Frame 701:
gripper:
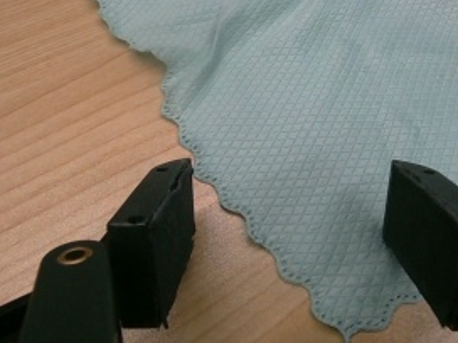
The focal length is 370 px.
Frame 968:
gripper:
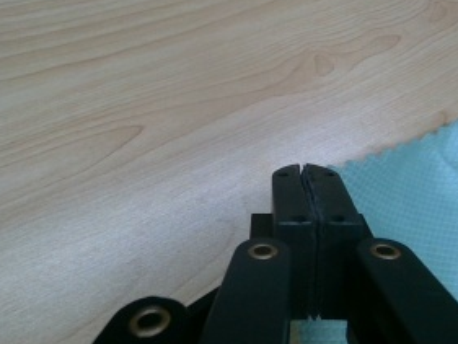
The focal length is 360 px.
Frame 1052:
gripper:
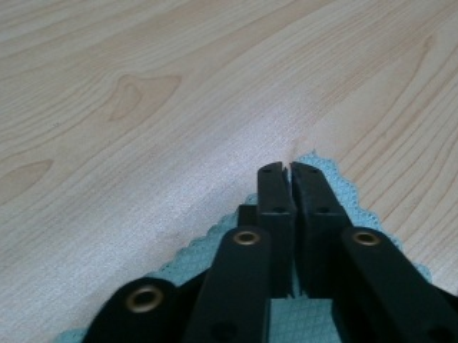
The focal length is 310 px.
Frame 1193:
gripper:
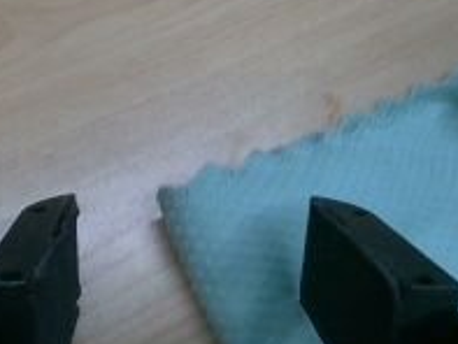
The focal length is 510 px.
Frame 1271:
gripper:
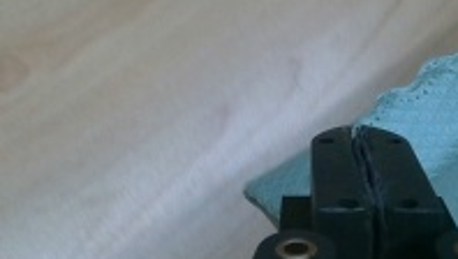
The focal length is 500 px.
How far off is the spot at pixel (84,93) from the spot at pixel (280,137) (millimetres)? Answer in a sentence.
The spot at pixel (280,137) and the spot at pixel (84,93) are 68 millimeters apart.
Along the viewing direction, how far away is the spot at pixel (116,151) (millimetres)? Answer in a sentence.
The camera sees the spot at pixel (116,151) at a depth of 170 millimeters.
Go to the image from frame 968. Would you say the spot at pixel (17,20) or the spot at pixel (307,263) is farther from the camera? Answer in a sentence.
Measured from the camera, the farther of the spot at pixel (17,20) and the spot at pixel (307,263) is the spot at pixel (17,20).
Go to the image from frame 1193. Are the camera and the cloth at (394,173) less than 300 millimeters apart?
Yes
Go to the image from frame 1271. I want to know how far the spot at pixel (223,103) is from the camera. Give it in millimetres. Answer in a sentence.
From where the picture was taken, the spot at pixel (223,103) is about 179 millimeters away.
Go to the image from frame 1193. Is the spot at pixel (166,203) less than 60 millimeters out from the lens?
No
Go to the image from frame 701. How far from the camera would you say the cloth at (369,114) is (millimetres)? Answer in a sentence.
The picture puts the cloth at (369,114) at a depth of 126 millimeters.
